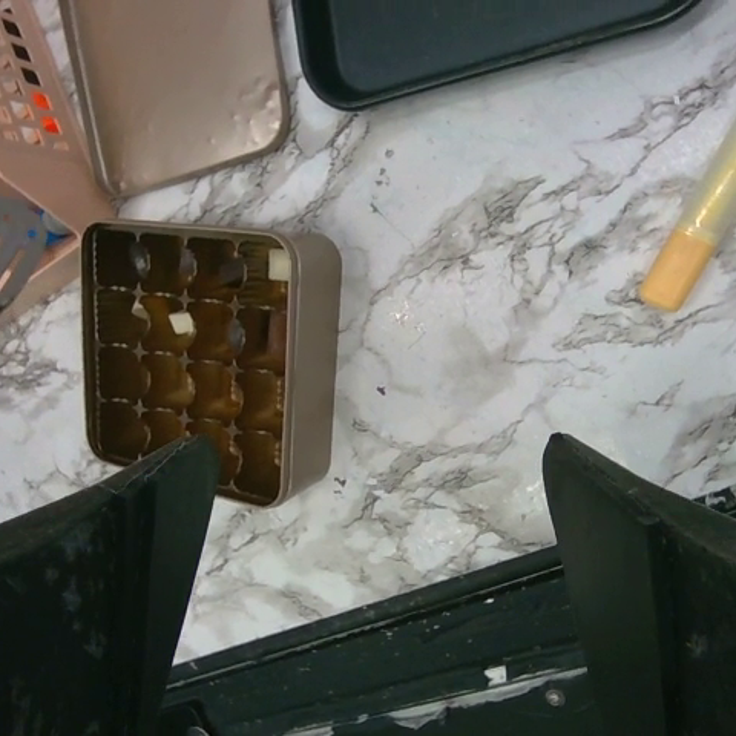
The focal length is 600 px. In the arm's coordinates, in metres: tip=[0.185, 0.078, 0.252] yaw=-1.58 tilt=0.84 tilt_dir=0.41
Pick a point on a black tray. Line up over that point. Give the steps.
Black tray: at (370, 52)
Going straight down, the gripper lands at: (556, 357)
Error right in the picture ≈ -0.117 m
Error up in the picture ≈ 0.194 m
Picture right, in the arm's axes = (cos(yaw), sin(yaw)) = (cos(-1.58), sin(-1.58)) = (-0.009, -1.000)
Picture up, in the arm's axes = (-sin(yaw), cos(yaw)) = (1.000, -0.009)
Move = error right × picture right + error up × picture up = -0.117 × (-0.009, -1.000) + 0.194 × (1.000, -0.009) = (0.195, 0.115) m
New position = tip + move = (0.185, 0.078) + (0.195, 0.115) = (0.380, 0.193) m
Distance to move = √(0.195² + 0.115²) = 0.226 m
Already lined up (within 0.02 m)? 0.226 ≥ 0.02, so no
